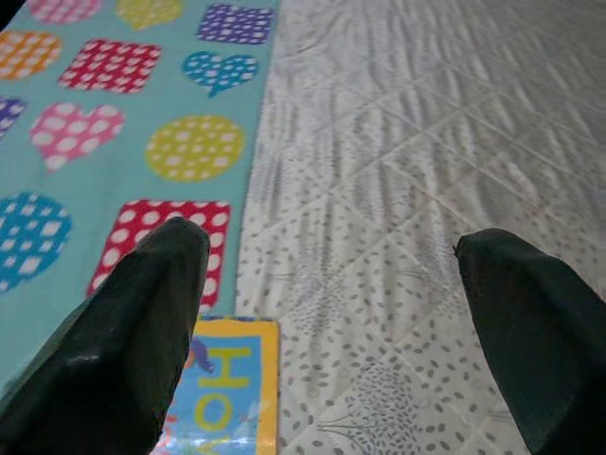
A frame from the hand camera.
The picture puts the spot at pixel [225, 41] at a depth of 72 centimeters.
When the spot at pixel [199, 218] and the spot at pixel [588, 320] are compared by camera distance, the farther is the spot at pixel [199, 218].
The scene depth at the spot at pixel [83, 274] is 42 centimeters.
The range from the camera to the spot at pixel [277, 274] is 44 centimeters.
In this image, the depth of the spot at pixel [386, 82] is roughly 67 centimeters.
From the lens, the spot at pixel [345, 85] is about 66 centimeters away.
